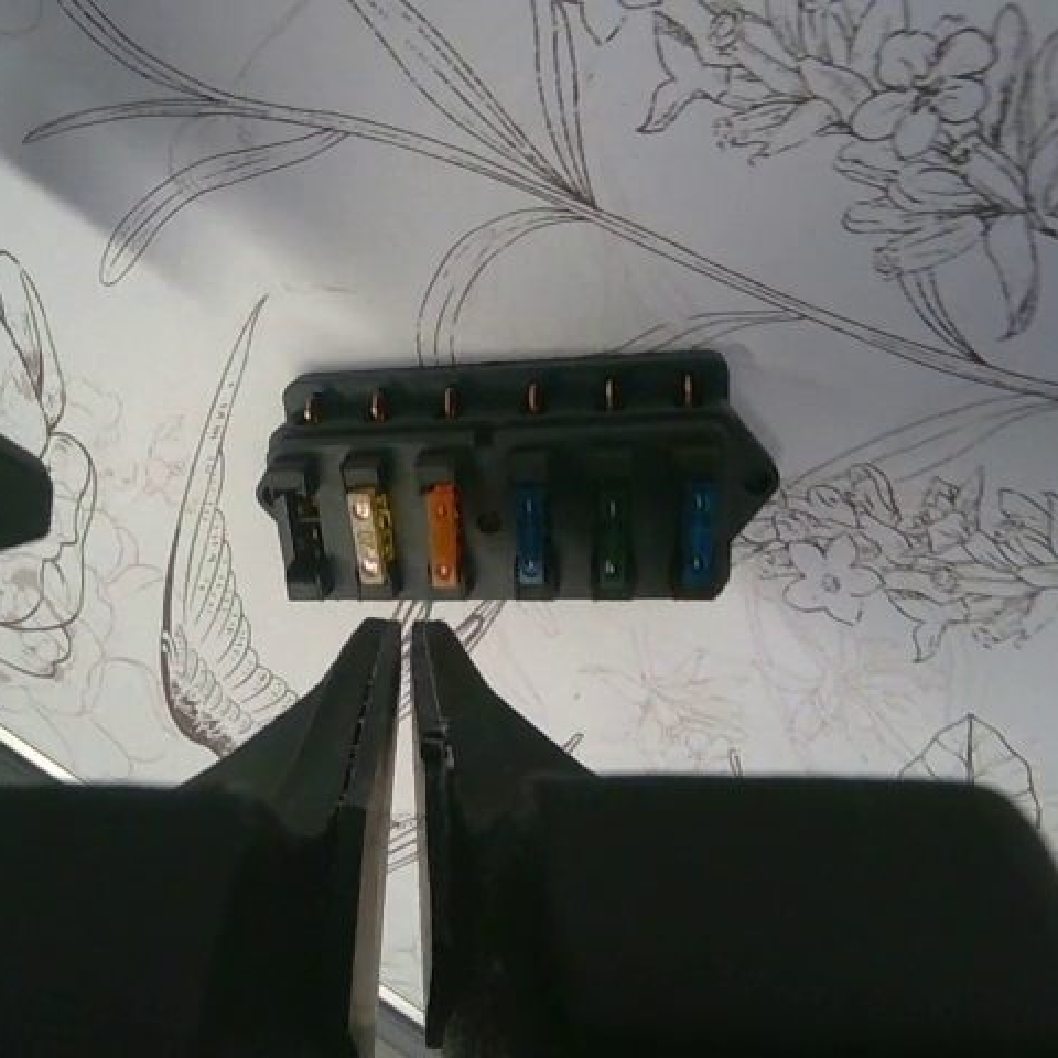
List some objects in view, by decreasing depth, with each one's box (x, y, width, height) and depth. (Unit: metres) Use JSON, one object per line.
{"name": "yellow blade fuse", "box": [346, 487, 49, 99], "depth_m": 0.168}
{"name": "yellow blade fuse", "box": [428, 483, 35, 106], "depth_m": 0.166}
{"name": "green blade fuse", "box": [593, 483, 37, 110], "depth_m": 0.162}
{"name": "blue blade fuse", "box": [514, 485, 35, 101], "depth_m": 0.160}
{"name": "black fuse box", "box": [258, 353, 520, 247], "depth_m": 0.158}
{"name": "blue blade fuse", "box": [681, 481, 35, 110], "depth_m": 0.158}

